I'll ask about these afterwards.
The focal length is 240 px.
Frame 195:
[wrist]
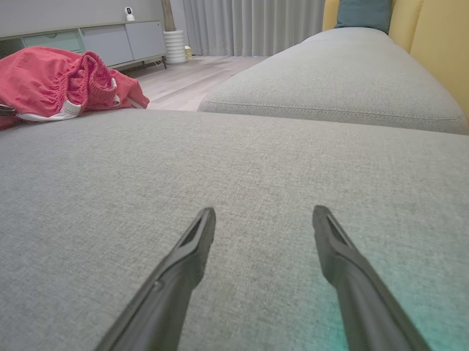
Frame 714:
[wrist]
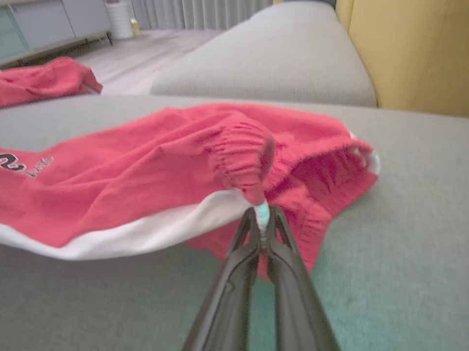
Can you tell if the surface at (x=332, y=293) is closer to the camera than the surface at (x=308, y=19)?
Yes.
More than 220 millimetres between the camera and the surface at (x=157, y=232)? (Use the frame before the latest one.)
No.
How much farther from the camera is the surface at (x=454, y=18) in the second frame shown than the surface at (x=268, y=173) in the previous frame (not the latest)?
169 millimetres.
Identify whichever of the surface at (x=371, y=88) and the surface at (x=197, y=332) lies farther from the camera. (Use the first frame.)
The surface at (x=371, y=88).
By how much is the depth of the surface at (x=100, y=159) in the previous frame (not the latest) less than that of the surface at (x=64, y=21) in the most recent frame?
2111 millimetres.
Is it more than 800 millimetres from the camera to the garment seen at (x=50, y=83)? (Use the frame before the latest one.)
No.
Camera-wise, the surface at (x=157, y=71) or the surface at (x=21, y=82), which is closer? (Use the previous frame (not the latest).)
The surface at (x=21, y=82).
